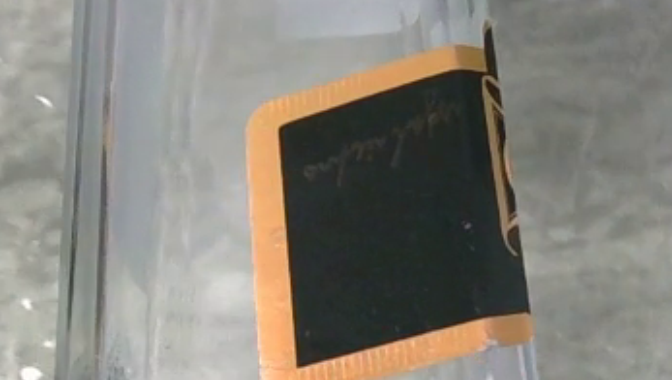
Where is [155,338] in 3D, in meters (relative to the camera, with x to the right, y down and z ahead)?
(-0.023, 0.019, 0.108)

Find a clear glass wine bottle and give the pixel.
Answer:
(289, 218)

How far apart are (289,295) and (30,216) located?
0.26 metres

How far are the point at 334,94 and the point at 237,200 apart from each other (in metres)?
0.02

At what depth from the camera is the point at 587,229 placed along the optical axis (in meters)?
0.31

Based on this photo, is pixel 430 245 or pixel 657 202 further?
pixel 657 202

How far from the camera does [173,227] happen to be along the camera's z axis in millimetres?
112

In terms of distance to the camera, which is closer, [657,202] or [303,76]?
[303,76]

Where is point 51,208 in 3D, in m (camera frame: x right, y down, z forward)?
(-0.113, 0.008, 0.336)

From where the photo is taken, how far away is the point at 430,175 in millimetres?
110

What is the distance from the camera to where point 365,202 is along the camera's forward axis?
0.11 metres

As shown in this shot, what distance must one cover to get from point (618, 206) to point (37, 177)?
0.23 m

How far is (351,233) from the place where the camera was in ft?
0.35

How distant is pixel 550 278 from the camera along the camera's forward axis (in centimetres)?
31.5

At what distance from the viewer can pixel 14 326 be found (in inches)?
13.33

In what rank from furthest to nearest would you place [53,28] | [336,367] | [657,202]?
[53,28], [657,202], [336,367]

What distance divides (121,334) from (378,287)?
0.112ft

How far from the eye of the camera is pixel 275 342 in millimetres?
105
